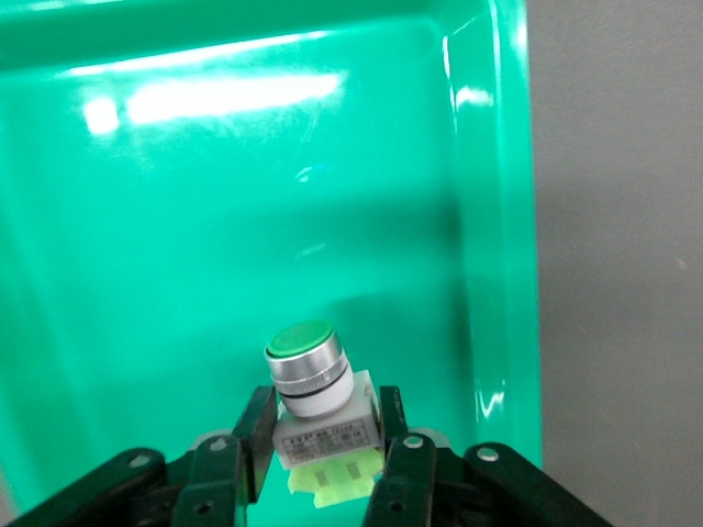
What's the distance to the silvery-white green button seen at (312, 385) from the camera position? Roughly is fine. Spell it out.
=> one hundred forty-two millimetres
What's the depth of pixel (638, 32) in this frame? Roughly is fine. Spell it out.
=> one hundred ninety-six millimetres
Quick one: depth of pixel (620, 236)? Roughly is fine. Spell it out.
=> two hundred twenty-one millimetres
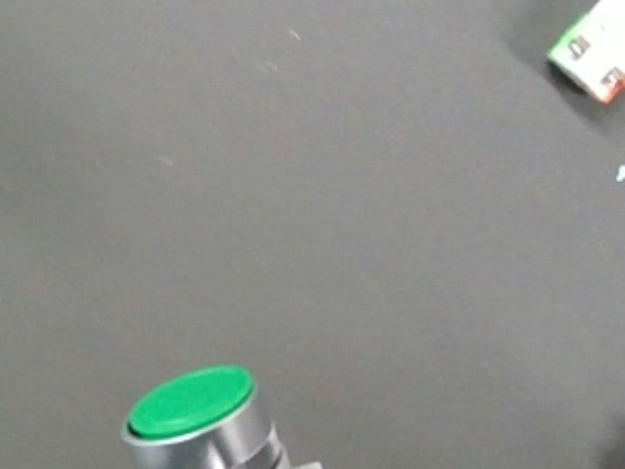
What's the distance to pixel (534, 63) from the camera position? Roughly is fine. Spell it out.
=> three hundred fifty-four millimetres
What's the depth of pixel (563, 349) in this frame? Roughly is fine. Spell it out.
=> three hundred seventy-five millimetres
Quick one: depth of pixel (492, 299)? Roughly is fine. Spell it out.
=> three hundred seventy-six millimetres
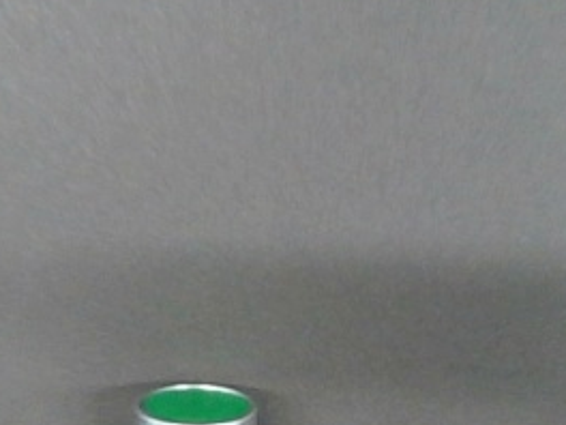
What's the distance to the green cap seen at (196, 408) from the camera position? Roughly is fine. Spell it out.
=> one hundred seventy-eight millimetres
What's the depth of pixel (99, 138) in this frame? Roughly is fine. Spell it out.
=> one hundred eighty-seven millimetres
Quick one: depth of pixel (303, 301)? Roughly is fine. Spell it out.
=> one hundred ninety-five millimetres
